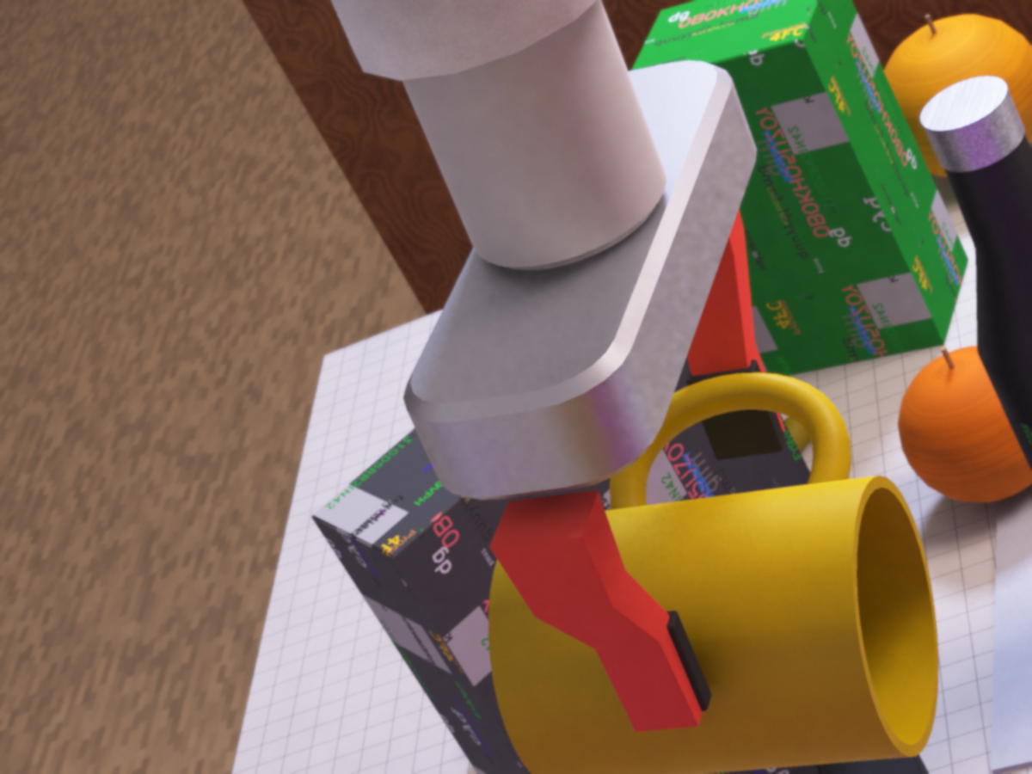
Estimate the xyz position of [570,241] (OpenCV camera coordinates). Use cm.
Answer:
(1.3, -3.3, 58.9)

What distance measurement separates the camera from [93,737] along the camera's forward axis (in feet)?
8.515

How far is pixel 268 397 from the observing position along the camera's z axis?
9.891ft

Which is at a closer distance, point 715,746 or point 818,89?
point 715,746

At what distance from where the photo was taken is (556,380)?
1.819 ft

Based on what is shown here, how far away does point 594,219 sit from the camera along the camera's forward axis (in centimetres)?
58.8

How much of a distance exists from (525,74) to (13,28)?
4209 millimetres

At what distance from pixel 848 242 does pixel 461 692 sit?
35.7 centimetres

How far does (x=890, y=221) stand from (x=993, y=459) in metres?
0.158

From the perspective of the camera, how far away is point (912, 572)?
0.674 meters

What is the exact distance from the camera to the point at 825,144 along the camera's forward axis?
3.693 feet

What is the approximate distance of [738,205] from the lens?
0.640m

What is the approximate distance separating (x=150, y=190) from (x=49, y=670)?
3.702 feet

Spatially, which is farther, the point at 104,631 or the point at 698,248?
the point at 104,631

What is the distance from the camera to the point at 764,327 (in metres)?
1.200

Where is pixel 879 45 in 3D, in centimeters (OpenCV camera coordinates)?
(22.0, -20.7, 155.9)
